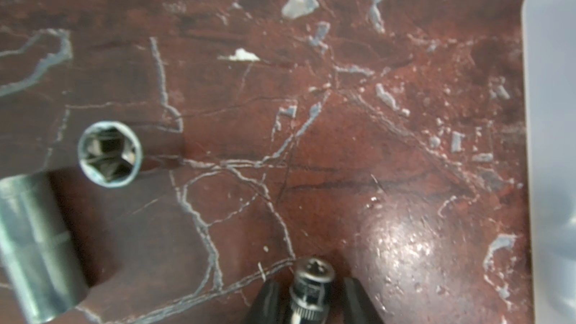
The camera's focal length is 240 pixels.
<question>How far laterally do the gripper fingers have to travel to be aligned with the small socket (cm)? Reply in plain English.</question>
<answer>I'd say 0.1cm to the left.</answer>
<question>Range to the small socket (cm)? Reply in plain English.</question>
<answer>Roughly 9.0cm.</answer>
